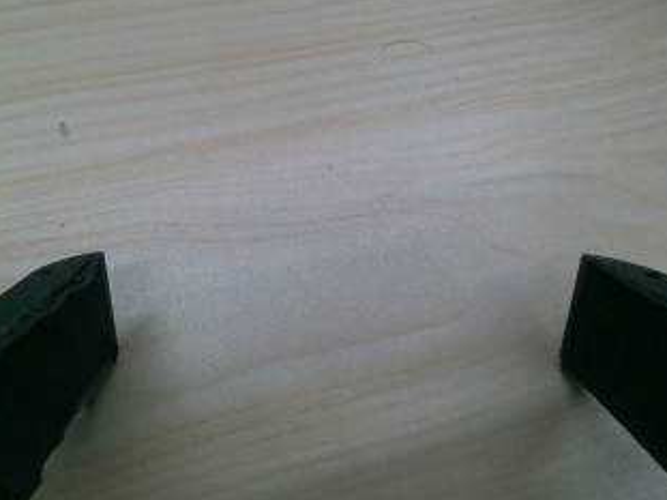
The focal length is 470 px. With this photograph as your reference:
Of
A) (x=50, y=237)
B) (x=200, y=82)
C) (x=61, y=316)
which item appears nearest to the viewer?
(x=61, y=316)

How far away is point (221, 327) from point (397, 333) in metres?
0.04

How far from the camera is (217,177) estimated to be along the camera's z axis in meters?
0.11

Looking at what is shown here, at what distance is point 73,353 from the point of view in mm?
71

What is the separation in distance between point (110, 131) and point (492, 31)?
0.11 m

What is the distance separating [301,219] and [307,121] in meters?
0.03

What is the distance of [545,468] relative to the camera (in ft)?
0.29

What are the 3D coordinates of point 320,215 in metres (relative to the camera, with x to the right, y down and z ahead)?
(-0.003, -0.008, 0.110)

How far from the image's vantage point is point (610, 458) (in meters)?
0.09

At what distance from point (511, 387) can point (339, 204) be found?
2.11 inches

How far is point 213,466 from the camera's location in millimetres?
85

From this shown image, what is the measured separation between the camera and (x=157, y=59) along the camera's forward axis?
130 millimetres

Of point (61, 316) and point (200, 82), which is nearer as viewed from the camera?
point (61, 316)

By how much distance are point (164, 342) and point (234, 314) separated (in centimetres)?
1.6

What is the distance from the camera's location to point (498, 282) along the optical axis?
10.5cm

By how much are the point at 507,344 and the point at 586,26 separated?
4.14 inches

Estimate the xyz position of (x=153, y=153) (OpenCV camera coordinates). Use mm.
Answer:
(-46, -25, 115)

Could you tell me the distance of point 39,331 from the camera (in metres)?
0.06

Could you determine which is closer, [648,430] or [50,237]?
[648,430]

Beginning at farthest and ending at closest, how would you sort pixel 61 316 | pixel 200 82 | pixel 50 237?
pixel 200 82 → pixel 50 237 → pixel 61 316

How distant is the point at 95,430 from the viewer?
86mm

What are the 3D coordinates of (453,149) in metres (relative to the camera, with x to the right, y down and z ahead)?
(0.030, -0.026, 0.121)

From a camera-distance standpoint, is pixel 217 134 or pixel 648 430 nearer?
pixel 648 430
